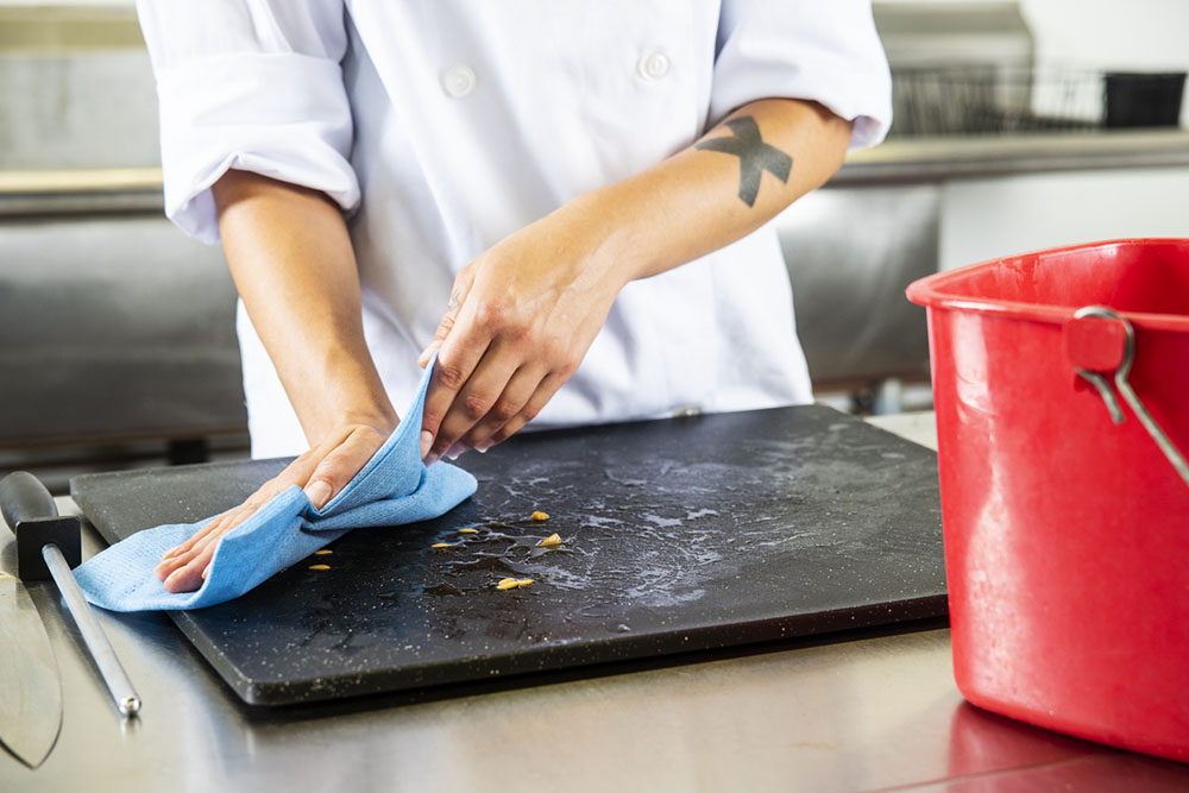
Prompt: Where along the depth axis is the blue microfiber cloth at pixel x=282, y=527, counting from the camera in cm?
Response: 97.2 cm

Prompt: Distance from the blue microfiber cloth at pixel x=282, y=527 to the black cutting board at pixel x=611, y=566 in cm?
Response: 17.2 cm

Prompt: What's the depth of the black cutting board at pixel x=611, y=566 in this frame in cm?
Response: 100.1 cm

